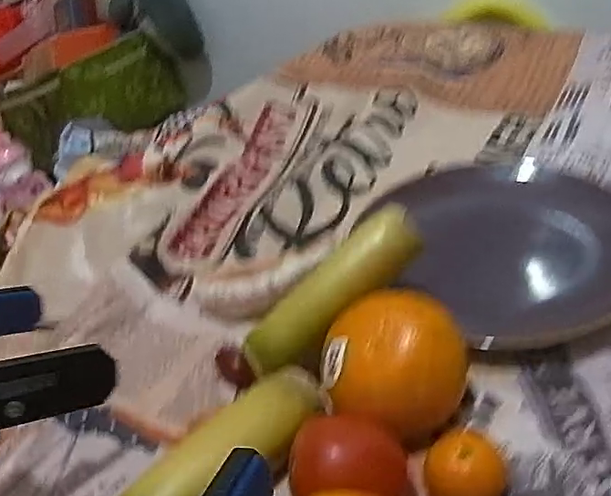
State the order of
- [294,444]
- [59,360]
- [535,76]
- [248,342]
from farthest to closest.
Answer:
1. [535,76]
2. [248,342]
3. [294,444]
4. [59,360]

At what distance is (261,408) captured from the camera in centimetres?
24.6

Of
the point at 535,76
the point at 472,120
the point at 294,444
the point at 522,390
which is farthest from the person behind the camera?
the point at 535,76

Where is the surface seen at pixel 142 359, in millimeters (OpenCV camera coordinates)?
(-103, 65, 336)

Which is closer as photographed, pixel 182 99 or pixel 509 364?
pixel 509 364

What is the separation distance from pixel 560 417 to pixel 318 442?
11.5 cm

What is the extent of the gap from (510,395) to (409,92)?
405 mm

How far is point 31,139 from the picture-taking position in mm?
1588

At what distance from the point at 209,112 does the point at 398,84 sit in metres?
0.20

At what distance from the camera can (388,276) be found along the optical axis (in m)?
0.29

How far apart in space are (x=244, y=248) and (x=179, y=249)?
5.7cm

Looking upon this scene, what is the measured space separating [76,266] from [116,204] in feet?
0.21

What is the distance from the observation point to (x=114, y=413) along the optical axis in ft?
0.97

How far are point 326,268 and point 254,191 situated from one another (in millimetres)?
226

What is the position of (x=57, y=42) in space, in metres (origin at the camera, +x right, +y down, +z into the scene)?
(-0.714, -0.577, 1.402)

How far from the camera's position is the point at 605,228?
328mm

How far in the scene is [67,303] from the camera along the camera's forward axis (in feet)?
1.41

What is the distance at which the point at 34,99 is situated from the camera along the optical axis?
4.926ft

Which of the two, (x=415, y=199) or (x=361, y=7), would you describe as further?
(x=361, y=7)

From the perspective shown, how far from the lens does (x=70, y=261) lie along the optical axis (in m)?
0.45

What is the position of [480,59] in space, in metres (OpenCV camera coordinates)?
(0.196, -0.228, 0.622)

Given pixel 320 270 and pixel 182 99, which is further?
pixel 182 99

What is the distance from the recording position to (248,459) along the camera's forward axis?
10.4cm
